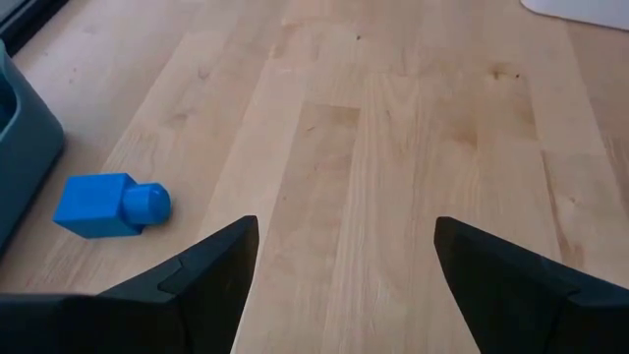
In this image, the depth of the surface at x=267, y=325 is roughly 183 mm.
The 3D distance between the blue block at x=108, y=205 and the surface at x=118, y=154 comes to 74 mm.
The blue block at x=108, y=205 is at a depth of 192 mm.
